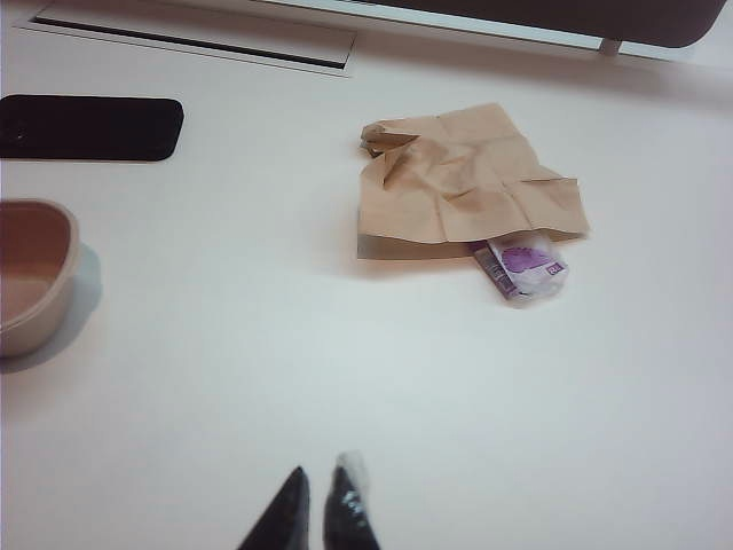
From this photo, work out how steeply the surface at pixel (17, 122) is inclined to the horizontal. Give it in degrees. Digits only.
1
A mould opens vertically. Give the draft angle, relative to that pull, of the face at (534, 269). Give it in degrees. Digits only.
88
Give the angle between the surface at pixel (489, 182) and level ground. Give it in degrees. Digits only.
0
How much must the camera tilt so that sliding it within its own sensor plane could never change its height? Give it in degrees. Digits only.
40
